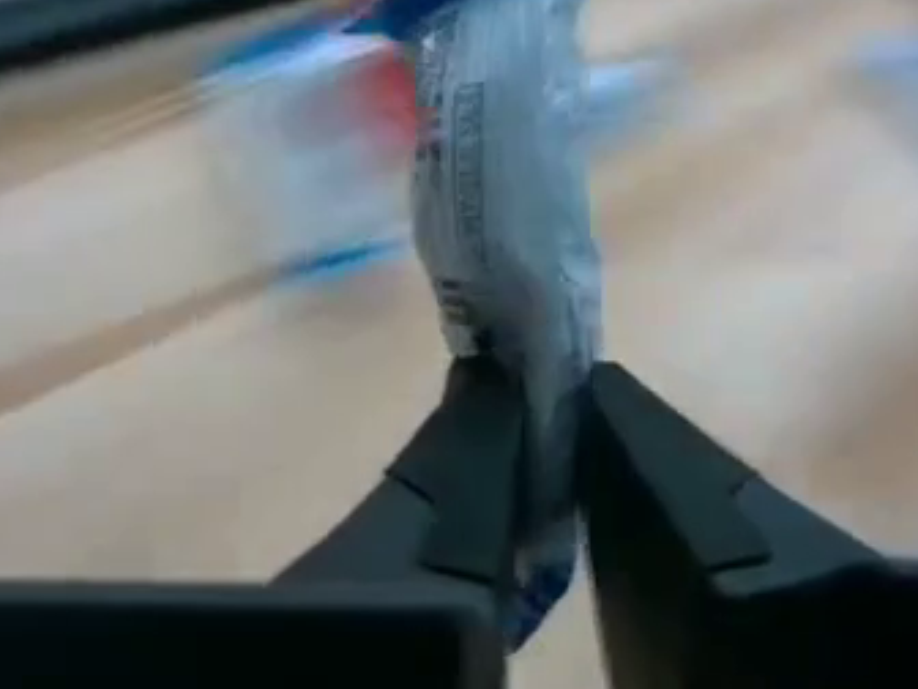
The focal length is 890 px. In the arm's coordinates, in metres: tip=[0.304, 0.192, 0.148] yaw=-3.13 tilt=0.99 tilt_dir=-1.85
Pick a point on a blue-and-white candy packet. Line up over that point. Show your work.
Blue-and-white candy packet: pixel (501, 140)
Spot straight below the gripper: (267, 632)
Offset right in the picture ~ -0.017 m (as if seen from straight overhead; perspective puts the point's pixel right of the landing spot)
Offset up in the picture ~ 0.021 m
Picture right, in the arm's axes = (cos(yaw), sin(yaw)) = (cos(-3.13), sin(-3.13)) = (-1.000, -0.012)
Picture up, in the arm's axes = (-sin(yaw), cos(yaw)) = (0.012, -1.000)
Move = offset right * picture right + offset up * picture up = -0.017 * (-1.000, -0.012) + 0.021 * (0.012, -1.000) = (0.017, -0.021) m
New position = tip + move = (0.304, 0.192) + (0.017, -0.021) = (0.321, 0.171) m
Length of the move = sqrt(0.017**2 + (-0.021)**2) = 0.027 m
Lined up already (within 0.02 m)? 0.027 >= 0.02, so no
